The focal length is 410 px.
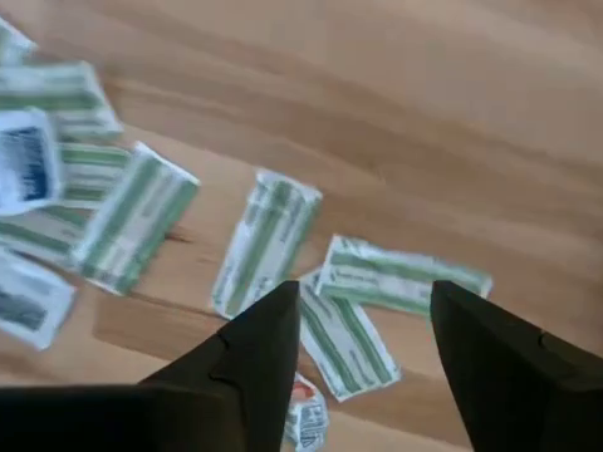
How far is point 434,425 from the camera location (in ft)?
0.788

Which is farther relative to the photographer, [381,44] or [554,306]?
[554,306]

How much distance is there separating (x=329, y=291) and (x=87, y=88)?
155 mm

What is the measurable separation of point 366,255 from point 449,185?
5.4 centimetres

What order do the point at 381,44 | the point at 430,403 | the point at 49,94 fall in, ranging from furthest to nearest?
the point at 430,403 > the point at 49,94 > the point at 381,44

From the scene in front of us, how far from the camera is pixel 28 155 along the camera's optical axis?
0.682 feet

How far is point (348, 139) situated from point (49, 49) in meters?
0.146

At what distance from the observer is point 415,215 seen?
19.9cm

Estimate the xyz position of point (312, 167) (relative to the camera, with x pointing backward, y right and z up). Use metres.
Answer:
(-0.199, 0.006, 0.028)

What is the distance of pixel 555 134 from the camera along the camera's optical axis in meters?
0.178

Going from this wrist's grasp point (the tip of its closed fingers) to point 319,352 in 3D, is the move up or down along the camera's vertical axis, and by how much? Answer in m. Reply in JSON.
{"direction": "down", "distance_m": 0.053}

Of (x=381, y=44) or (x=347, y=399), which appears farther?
(x=347, y=399)

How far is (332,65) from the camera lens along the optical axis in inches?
7.21

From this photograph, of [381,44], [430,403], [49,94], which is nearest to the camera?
[381,44]

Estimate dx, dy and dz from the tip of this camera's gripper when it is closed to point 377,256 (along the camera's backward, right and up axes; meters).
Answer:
(-0.100, 0.020, 0.003)

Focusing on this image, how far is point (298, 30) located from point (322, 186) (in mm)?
71

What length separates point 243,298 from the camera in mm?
226

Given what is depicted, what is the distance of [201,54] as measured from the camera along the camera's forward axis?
0.189 metres

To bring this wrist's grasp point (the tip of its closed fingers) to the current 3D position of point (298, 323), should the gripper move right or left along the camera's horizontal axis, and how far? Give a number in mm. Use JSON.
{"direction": "left", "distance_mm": 20}

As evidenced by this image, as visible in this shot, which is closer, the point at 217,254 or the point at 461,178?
the point at 461,178

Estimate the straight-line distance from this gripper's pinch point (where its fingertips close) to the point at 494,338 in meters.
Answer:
0.041

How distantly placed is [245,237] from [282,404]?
136 millimetres

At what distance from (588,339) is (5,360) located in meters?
0.344

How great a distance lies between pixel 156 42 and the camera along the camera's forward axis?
0.190m

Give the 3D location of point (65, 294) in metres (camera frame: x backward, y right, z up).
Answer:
(-0.239, -0.133, -0.039)

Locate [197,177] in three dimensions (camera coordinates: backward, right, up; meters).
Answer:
(-0.208, -0.051, 0.024)

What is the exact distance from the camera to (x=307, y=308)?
22.3 cm
